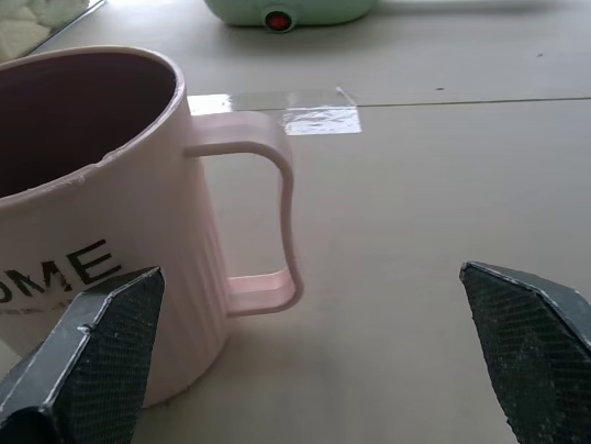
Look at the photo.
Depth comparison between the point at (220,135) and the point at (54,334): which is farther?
Of the point at (220,135) and the point at (54,334), the more distant from the viewpoint is the point at (220,135).

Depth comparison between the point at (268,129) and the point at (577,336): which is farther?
Of the point at (268,129) and the point at (577,336), the more distant from the viewpoint is the point at (268,129).

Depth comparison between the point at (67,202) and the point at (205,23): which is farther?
Of the point at (67,202) and the point at (205,23), the more distant from the viewpoint is the point at (205,23).

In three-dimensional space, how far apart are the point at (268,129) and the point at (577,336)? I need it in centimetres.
The straight-line distance between the point at (268,129) and the point at (577,336) is 7.8 cm.

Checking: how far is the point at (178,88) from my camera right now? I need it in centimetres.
The point at (178,88) sits 10.3 cm from the camera.

